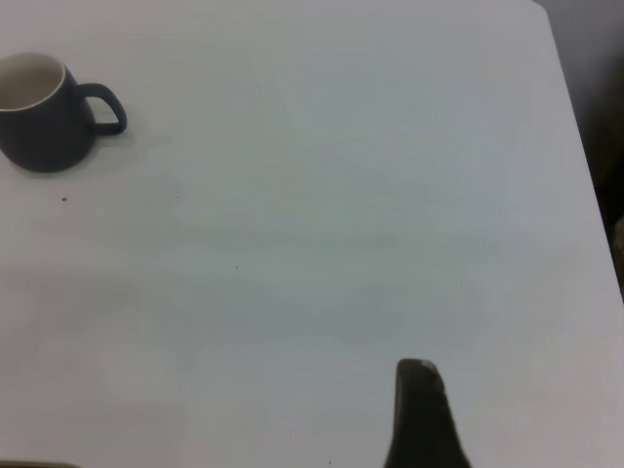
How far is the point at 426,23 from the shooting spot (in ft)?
2.337

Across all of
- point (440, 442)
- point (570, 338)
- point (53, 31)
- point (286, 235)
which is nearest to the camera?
point (440, 442)

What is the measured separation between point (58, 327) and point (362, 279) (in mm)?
263

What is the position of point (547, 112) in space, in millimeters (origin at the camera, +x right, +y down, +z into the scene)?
(256, -135, 636)

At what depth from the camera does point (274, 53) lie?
687 millimetres

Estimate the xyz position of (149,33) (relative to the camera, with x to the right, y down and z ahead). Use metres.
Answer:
(-0.185, -0.242, 0.705)

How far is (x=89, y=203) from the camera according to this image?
574 mm

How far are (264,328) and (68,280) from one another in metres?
0.181

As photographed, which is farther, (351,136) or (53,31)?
(53,31)

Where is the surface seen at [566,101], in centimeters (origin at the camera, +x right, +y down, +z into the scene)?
(28.0, -14.8, 64.4)

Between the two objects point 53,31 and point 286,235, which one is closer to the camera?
point 286,235

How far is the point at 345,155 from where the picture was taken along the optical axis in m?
0.606

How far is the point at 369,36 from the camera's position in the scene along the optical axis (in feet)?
2.300

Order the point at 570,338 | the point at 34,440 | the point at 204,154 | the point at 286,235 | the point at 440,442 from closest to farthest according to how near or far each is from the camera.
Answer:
1. the point at 440,442
2. the point at 34,440
3. the point at 570,338
4. the point at 286,235
5. the point at 204,154

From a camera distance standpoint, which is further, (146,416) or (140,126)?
(140,126)

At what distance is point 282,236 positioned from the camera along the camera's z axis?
1.818 ft

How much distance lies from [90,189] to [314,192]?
0.719 feet

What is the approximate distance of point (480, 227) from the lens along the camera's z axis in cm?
55.9

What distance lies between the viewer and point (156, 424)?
46.3 cm

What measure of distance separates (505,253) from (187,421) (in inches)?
12.33

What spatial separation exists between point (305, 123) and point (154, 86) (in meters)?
0.175

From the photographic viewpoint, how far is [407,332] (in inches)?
19.78
